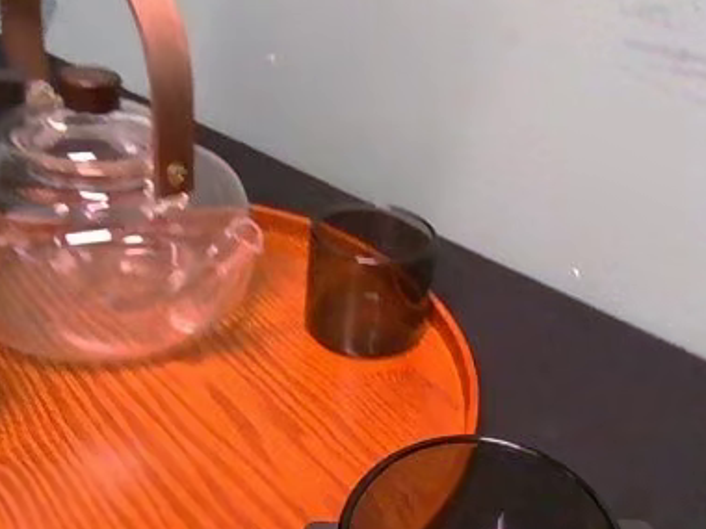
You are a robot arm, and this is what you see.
Depth to point x=162, y=361, please. I need it in millimetres.
=> 374 mm
Find the depth of point x=188, y=322. I need it in millimetres.
=> 350 mm
So how far away from us is point x=480, y=388 in this picture (millimetres)?
=> 384 mm
Compute the depth of point x=272, y=318 in camera coordinates. I need it in millimetres.
=> 419 mm
